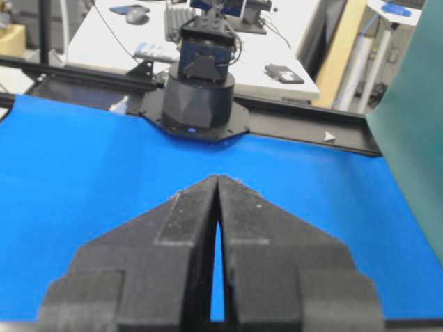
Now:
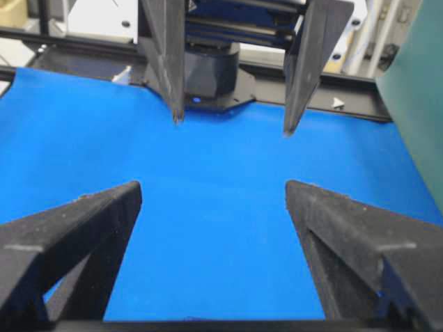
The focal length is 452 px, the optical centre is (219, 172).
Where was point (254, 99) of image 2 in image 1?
[248, 131]
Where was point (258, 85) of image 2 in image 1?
[252, 118]
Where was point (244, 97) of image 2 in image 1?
[238, 128]
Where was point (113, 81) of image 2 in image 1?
[111, 110]
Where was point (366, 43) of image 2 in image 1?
[356, 82]
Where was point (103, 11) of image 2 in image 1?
[102, 44]
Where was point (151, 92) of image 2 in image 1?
[147, 122]
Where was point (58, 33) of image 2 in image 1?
[57, 63]
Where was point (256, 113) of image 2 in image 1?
[250, 144]
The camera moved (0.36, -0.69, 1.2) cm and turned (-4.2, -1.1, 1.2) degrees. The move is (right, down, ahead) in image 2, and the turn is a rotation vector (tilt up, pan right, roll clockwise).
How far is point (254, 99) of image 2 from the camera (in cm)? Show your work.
Same point in image 1: (248, 131)
Lens distortion: small
Without the rotation = (248, 131) rotated by (4.2, 1.1, -1.2) degrees = (256, 97)
Shift in x = 256 - 254 = 2 px, too small to triangulate
Depth ≈ 79.6 cm
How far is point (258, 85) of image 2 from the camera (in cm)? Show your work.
Same point in image 1: (252, 118)
Lens distortion: small
Without the rotation = (252, 118) rotated by (4.2, 1.1, -1.2) degrees = (260, 83)
Shift in x = 260 - 258 = 2 px, too small to triangulate
Depth ≈ 88.3 cm
